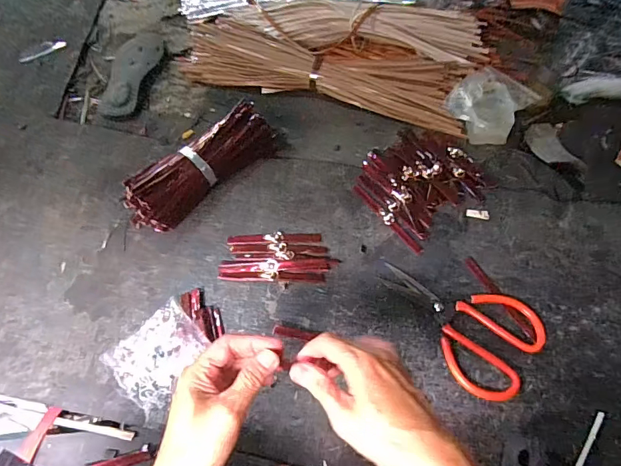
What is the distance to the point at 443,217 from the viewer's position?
623 millimetres

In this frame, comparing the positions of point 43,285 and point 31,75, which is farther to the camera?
point 31,75

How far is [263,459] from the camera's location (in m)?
0.508

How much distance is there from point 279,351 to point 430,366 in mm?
255

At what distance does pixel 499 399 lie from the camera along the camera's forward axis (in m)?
0.514

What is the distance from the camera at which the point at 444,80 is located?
74.5 centimetres

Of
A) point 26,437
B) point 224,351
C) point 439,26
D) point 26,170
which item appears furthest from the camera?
point 439,26

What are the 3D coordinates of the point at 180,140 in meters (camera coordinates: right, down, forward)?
(-0.230, -0.162, 0.744)

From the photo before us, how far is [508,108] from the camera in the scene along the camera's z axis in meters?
0.693

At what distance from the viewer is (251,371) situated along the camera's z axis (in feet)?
1.200

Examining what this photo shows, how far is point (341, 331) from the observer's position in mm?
568

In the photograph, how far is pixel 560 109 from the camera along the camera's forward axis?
0.737 meters

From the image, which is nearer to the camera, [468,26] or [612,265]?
[612,265]

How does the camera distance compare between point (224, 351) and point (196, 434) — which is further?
point (224, 351)

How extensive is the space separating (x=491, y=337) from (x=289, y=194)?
34.9 cm

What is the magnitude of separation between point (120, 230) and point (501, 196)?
58.1 centimetres

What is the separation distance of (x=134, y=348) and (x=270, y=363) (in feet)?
0.900

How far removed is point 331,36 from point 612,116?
499 mm

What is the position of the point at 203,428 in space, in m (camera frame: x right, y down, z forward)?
(-0.085, 0.155, 0.335)

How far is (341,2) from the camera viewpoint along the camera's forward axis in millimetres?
795

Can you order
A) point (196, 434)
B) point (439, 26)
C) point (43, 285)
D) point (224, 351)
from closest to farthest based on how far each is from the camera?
1. point (196, 434)
2. point (224, 351)
3. point (43, 285)
4. point (439, 26)

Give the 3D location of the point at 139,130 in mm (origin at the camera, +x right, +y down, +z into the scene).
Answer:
(-305, -183, 752)

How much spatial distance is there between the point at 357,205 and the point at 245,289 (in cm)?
20.9
